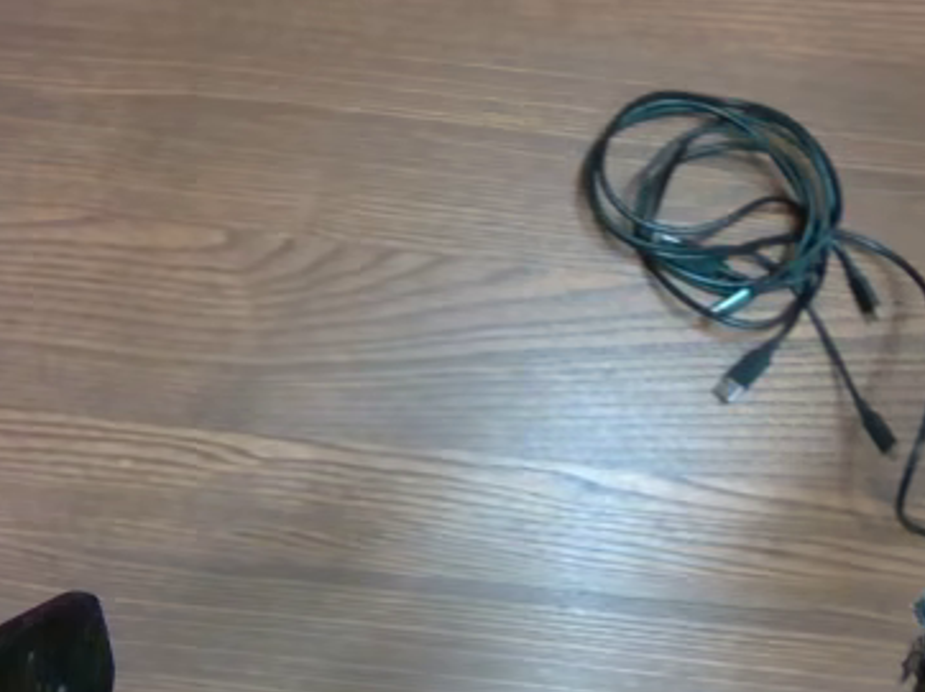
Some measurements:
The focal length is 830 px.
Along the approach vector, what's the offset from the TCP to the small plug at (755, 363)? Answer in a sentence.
The forward offset of the small plug at (755, 363) from the gripper's fingertips along the gripper's pointing direction is 15.4 in.
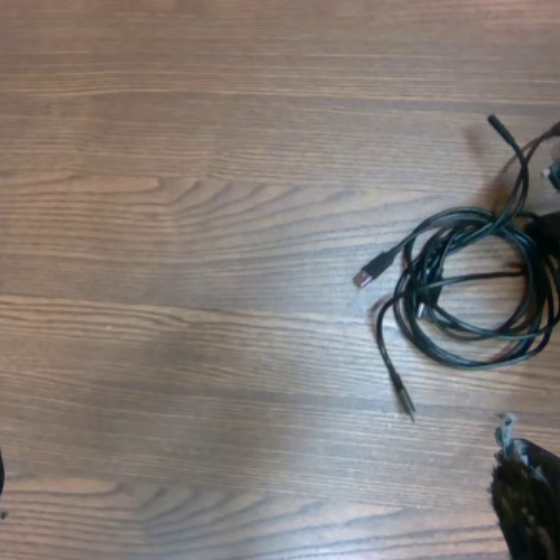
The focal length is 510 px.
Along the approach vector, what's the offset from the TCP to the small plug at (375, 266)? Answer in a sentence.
The forward offset of the small plug at (375, 266) from the gripper's fingertips along the gripper's pointing direction is 13.9 in.
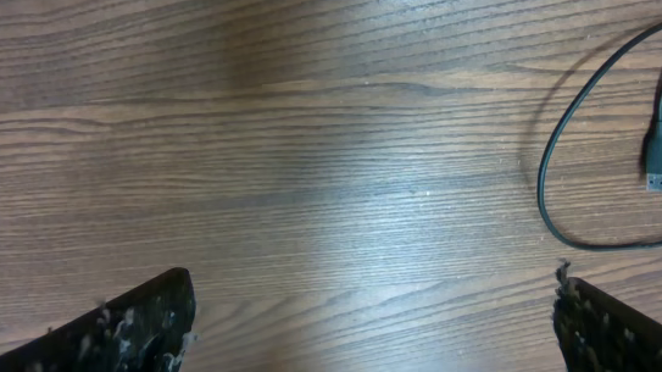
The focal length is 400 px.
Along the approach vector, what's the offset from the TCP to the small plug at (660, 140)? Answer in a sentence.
The forward offset of the small plug at (660, 140) from the gripper's fingertips along the gripper's pointing direction is 6.6 in.
